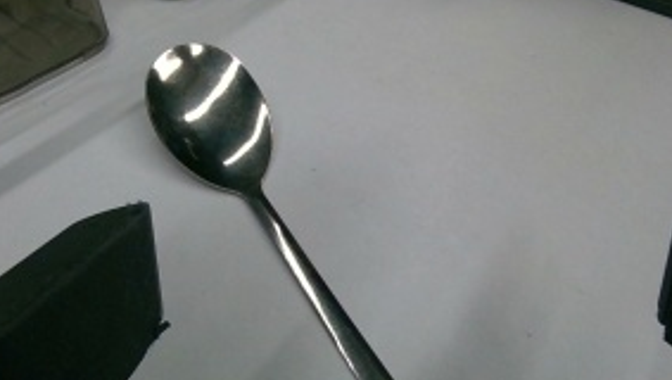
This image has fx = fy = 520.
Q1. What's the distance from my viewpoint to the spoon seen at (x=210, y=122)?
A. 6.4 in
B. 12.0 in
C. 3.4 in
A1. A

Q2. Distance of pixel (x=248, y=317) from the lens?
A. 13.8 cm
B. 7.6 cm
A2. A

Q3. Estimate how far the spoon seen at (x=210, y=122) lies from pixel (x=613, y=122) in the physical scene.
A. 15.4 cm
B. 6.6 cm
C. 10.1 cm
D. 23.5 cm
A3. A

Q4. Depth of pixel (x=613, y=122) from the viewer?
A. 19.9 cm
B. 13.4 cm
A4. A

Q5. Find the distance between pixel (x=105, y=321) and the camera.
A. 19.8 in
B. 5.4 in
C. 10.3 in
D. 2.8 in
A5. D

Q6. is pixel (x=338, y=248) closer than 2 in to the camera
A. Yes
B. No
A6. B

